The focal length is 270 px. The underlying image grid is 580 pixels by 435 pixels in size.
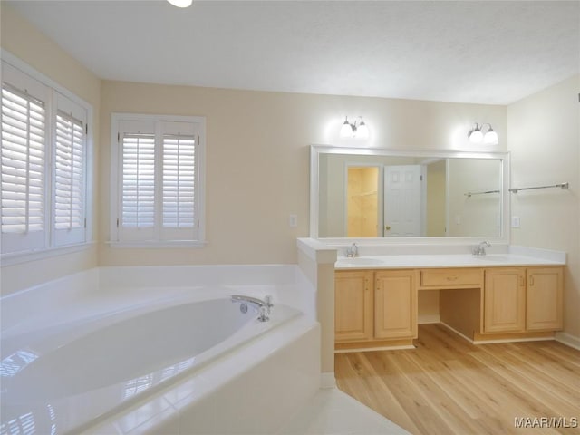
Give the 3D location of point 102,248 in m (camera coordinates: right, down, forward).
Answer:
(-1.69, 0.28, 2.44)

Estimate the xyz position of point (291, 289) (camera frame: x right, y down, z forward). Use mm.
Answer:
(12, 651, 2432)

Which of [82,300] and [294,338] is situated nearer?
[294,338]

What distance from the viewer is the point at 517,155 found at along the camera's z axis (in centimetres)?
287

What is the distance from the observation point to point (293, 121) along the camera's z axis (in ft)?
8.67

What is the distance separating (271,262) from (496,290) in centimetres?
204

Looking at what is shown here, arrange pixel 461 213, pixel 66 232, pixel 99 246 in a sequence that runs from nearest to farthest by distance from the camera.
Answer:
pixel 66 232 → pixel 99 246 → pixel 461 213

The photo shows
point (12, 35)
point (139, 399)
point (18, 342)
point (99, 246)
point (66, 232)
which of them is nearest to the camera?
point (139, 399)

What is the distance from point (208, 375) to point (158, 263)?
1684mm

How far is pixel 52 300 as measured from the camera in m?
1.89

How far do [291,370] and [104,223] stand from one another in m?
2.09

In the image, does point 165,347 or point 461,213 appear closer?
point 165,347

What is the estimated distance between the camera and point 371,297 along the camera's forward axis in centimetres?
226

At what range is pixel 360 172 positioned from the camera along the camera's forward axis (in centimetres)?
278

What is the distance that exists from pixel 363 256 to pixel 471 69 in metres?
1.85

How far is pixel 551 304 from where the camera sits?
2439 mm

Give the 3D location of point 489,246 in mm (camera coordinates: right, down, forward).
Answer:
(2139, 315, 2881)

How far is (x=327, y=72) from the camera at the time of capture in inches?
89.4

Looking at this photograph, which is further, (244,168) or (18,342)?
(244,168)

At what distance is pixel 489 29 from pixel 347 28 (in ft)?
3.04

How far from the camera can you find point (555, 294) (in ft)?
8.01

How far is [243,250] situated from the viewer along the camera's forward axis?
102 inches

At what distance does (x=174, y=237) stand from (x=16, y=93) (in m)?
1.40
